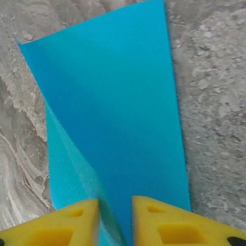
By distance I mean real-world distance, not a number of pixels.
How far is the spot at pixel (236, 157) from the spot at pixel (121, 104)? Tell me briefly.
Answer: About 2.1 inches.
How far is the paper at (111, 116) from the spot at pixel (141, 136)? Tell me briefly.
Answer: About 0.7 inches.
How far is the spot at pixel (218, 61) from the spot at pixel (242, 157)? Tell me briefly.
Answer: About 1.4 inches.
